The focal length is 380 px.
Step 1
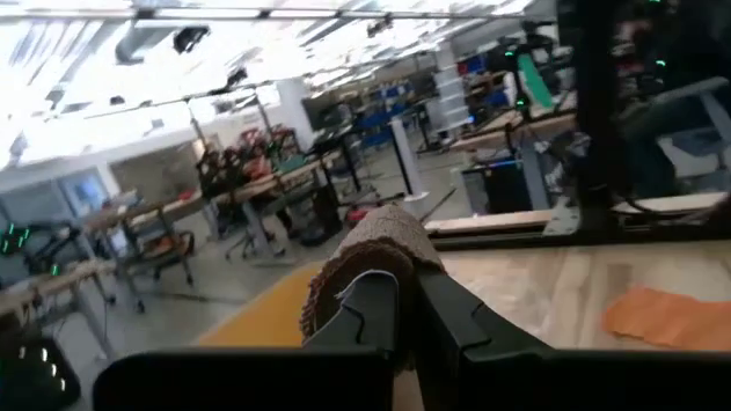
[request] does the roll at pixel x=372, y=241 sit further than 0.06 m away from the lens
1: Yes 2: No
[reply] 1: Yes
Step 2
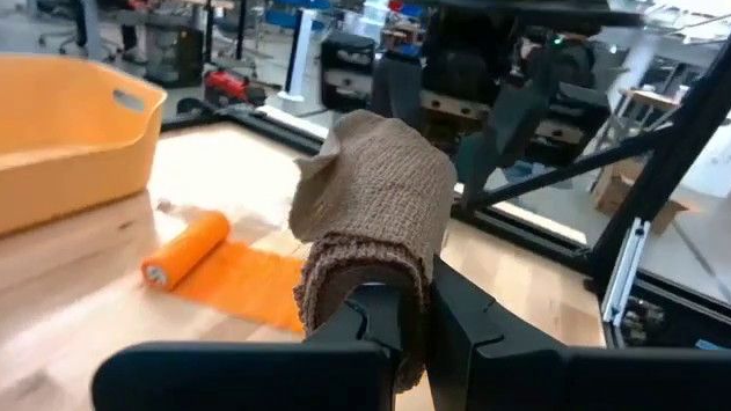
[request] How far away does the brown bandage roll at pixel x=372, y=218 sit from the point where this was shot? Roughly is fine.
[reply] 0.1 m
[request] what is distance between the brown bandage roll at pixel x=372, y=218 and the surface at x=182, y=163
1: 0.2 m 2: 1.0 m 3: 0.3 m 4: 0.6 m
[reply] 4: 0.6 m
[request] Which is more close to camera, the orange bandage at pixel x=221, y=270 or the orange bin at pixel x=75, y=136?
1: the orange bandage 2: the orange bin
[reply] 1: the orange bandage
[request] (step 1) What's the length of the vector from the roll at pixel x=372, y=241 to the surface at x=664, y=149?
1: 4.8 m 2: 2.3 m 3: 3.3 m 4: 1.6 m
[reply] 2: 2.3 m
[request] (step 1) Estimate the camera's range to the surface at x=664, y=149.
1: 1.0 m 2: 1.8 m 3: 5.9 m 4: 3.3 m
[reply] 2: 1.8 m
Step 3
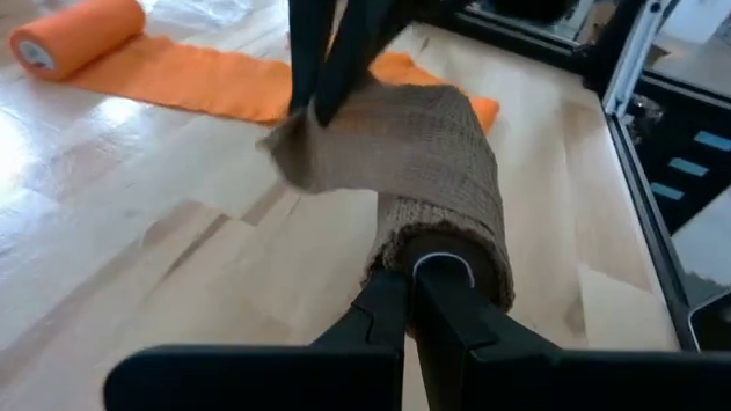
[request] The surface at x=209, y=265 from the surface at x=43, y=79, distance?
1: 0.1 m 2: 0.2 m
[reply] 2: 0.2 m
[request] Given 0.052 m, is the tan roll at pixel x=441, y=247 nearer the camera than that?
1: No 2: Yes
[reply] 1: No
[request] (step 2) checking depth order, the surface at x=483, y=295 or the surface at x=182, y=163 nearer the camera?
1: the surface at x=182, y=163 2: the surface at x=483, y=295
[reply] 2: the surface at x=483, y=295
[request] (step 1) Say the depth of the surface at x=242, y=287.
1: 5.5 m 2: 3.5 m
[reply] 2: 3.5 m
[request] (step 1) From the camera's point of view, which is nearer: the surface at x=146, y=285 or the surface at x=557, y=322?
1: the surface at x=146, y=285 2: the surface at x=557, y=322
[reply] 2: the surface at x=557, y=322
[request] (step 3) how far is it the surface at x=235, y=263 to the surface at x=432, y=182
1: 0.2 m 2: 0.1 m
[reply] 2: 0.1 m
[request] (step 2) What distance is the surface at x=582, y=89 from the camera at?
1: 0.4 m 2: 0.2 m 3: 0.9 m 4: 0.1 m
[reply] 2: 0.2 m
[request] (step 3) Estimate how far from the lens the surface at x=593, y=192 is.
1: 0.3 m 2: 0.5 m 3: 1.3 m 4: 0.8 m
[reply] 1: 0.3 m
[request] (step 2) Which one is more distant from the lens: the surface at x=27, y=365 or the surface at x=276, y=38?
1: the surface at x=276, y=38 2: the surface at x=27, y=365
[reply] 1: the surface at x=276, y=38
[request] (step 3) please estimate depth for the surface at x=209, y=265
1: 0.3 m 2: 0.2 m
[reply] 2: 0.2 m
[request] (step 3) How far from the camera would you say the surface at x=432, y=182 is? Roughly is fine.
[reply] 0.1 m
